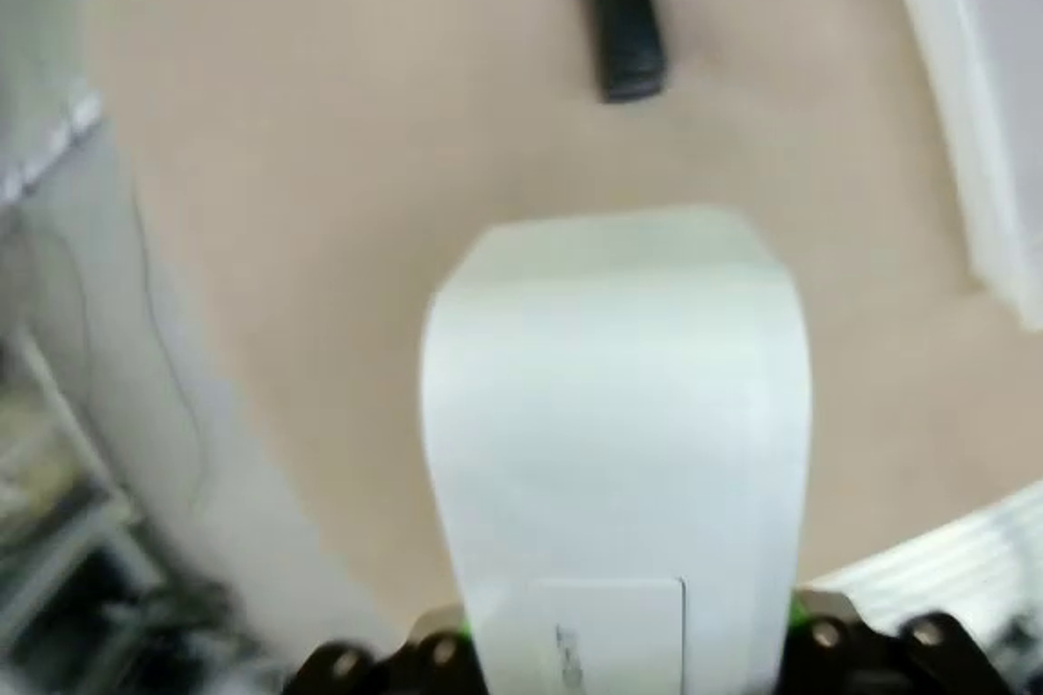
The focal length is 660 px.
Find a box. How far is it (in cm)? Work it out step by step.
Pixel: (617, 441)
Endpoints: (438, 507), (806, 490)
Size in pixels = sqrt((806 - 438)**2 + (507 - 490)**2) = 368 px
Actual size ~ 5.0 cm
Depth = focal length * actual size / size in pixels = 660 * 5.0 / 368 = 9.0 cm
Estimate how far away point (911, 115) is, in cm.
32.9
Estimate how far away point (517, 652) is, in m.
0.10
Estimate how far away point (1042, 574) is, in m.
0.63
